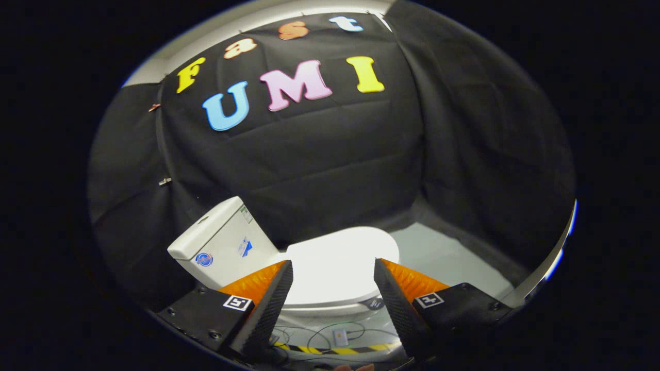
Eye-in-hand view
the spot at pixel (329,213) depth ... 107.5 centimetres
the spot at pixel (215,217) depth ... 39.9 centimetres
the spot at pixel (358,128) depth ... 87.4 centimetres
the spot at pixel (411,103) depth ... 83.1 centimetres
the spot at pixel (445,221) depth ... 94.7 centimetres
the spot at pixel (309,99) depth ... 78.2 centimetres
